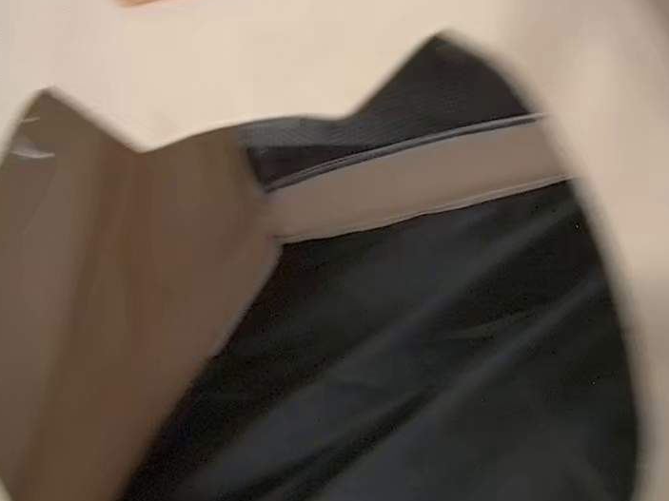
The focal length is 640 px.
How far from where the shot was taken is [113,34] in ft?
0.702

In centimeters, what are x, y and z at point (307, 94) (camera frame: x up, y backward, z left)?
(4.1, -19.0, 0.6)

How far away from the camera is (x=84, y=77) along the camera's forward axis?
218mm

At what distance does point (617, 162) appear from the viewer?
0.164m

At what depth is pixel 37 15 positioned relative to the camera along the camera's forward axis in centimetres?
22.4

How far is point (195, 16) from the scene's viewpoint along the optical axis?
203 millimetres

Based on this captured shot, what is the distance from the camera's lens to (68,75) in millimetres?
220

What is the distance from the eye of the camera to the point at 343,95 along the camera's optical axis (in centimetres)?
18.5

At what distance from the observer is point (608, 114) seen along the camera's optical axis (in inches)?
6.45

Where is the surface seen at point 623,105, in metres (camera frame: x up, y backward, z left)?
(0.035, -0.163, -0.077)

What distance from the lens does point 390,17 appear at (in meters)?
0.180

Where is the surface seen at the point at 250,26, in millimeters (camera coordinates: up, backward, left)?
(61, -197, 23)
